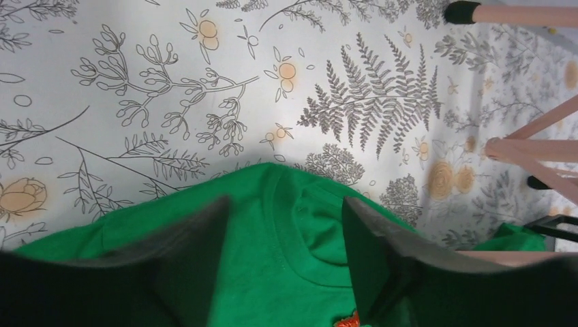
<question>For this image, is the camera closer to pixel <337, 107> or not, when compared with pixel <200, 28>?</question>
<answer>no</answer>
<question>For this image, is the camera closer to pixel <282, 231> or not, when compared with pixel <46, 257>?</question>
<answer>no</answer>
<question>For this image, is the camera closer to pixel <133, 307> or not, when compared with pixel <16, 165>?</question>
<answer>yes</answer>
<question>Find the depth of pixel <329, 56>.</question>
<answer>22 cm</answer>
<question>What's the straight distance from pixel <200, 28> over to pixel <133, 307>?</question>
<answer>16 cm</answer>
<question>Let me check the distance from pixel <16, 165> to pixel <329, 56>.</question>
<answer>20 cm</answer>
